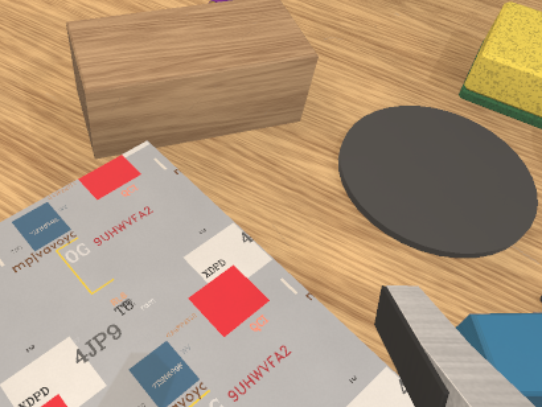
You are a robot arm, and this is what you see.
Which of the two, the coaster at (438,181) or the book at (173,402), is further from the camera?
The coaster.
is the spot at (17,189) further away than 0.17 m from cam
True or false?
True.
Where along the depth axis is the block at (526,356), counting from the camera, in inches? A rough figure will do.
~7 in.
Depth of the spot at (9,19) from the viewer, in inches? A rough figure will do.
~12 in.
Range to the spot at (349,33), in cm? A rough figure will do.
~34 cm.
